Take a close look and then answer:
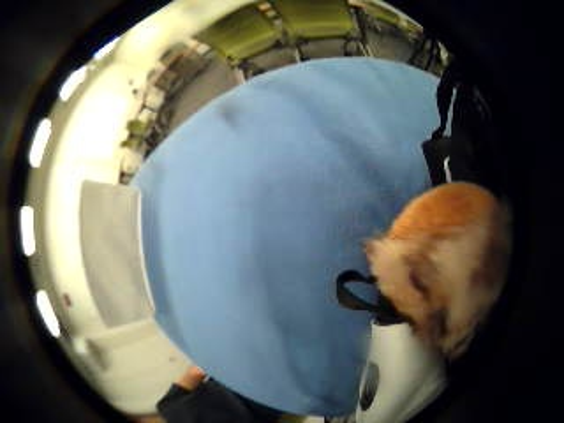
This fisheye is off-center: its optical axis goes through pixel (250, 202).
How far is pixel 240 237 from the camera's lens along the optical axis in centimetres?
12.3

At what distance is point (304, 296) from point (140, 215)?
1.088 ft

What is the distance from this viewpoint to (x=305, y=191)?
0.10 m

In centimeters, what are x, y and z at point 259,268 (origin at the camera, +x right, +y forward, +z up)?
(0.8, 11.0, -5.7)

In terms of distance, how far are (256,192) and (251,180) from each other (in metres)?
0.01

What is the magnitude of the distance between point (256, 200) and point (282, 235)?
0.04 meters

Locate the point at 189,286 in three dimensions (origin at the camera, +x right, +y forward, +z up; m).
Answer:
(-0.083, 0.158, -0.115)

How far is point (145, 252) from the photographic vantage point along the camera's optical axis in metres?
0.24

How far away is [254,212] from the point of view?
118mm

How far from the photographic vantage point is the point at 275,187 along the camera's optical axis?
110 millimetres

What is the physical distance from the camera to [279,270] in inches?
4.01

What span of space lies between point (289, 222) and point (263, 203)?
2.7 cm

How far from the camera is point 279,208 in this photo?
107 mm

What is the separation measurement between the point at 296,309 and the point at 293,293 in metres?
0.02

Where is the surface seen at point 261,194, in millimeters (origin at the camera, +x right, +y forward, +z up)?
(9, 116, 7)

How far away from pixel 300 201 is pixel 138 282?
1.182ft

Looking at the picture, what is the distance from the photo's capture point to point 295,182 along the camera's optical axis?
0.336ft

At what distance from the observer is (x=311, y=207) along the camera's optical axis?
9.5 cm
